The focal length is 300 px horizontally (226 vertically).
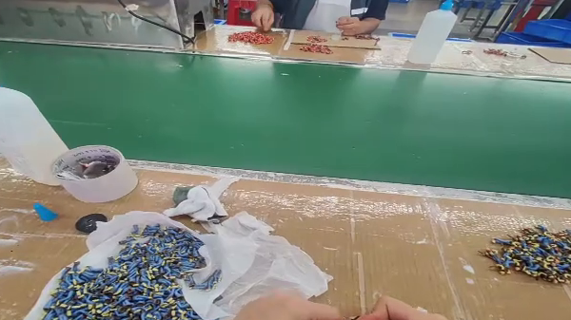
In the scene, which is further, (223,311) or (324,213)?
(324,213)

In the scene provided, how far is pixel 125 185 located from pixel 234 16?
461.5 centimetres

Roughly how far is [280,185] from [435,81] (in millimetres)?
752

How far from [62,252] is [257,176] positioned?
0.281 m

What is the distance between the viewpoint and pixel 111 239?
32.9cm

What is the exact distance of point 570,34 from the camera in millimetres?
3225

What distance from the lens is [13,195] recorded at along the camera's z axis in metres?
0.418

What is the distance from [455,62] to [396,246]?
93.5 centimetres

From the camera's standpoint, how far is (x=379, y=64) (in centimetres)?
98.8

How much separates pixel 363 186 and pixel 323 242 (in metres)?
0.147

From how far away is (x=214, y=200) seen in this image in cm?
37.6

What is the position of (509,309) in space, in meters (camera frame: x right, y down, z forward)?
(0.229, 0.203, 0.288)

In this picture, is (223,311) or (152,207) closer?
(223,311)

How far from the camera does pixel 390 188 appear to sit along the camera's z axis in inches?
17.72

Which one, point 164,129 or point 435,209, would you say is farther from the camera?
point 164,129

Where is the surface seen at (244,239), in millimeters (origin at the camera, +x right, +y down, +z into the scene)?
(-47, 121, 329)

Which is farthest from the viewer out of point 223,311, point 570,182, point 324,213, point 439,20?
point 439,20

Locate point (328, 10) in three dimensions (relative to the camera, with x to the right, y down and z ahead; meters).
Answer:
(0.170, -0.788, 1.365)

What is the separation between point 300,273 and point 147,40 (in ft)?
3.546

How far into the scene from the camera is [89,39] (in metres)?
1.056

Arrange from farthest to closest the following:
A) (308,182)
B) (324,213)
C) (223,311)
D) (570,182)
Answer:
(570,182) > (308,182) > (324,213) > (223,311)

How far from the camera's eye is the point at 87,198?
39.4 centimetres

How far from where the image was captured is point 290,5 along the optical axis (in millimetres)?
1409
